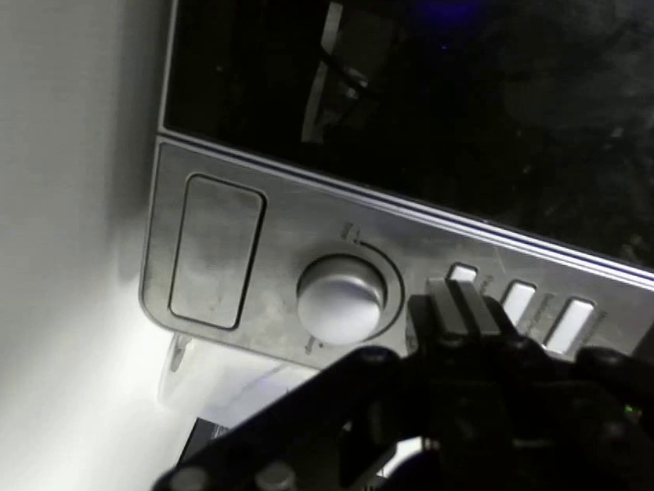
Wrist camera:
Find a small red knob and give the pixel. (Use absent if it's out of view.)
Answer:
absent
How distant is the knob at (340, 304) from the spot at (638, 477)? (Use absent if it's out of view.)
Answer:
0.129 metres
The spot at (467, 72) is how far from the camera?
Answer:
0.169 metres
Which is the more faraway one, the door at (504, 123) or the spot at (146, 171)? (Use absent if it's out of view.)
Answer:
The spot at (146, 171)
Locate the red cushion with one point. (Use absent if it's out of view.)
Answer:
absent
